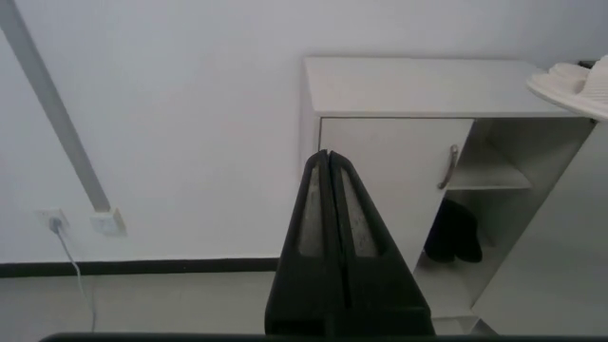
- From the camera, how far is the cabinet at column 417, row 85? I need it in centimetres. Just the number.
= 56.5
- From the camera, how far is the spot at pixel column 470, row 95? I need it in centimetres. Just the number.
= 54.2
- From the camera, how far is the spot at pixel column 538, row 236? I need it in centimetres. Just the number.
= 69.0
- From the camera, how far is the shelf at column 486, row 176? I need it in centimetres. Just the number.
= 71.4
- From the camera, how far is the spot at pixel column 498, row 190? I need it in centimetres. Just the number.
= 82.0
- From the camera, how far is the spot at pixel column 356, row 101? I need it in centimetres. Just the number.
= 49.6
